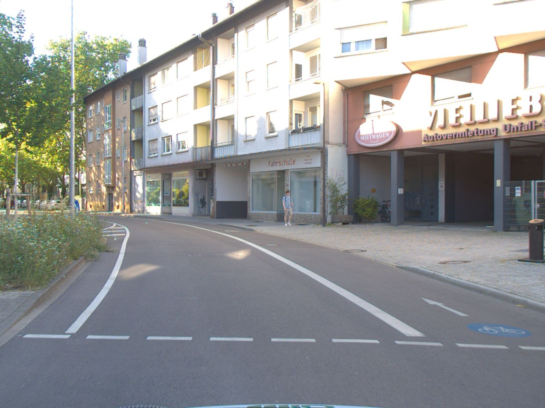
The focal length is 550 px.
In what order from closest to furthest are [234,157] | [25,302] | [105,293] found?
[25,302], [105,293], [234,157]

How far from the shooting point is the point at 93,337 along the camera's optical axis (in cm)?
677

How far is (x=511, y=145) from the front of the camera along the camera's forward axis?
25536mm

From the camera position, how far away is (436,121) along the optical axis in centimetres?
2478

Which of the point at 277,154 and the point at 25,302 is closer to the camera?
the point at 25,302

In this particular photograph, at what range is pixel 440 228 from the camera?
2405cm

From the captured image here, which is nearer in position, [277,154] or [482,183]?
[482,183]

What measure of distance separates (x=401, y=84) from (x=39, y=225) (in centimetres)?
1885

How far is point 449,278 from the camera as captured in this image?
39.4 ft

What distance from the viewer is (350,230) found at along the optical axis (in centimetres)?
2461

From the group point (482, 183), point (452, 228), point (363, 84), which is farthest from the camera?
point (482, 183)

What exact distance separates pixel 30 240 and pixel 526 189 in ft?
66.2

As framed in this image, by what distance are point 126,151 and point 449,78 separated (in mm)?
38252

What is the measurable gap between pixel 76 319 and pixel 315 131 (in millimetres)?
23319

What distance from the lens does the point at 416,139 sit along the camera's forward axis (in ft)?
84.3

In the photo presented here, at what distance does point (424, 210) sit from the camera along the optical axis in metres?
30.3

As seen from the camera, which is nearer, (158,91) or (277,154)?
(277,154)

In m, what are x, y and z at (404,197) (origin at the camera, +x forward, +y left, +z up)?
(27.01, -6.44, 0.33)

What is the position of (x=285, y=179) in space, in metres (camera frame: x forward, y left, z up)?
(31.87, -0.78, 1.36)

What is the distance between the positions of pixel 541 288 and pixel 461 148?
17925 millimetres

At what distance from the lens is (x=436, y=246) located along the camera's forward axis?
1808 cm

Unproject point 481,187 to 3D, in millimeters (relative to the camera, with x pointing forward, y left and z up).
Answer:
(29328, -11079, 842)

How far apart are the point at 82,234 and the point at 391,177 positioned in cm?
2107
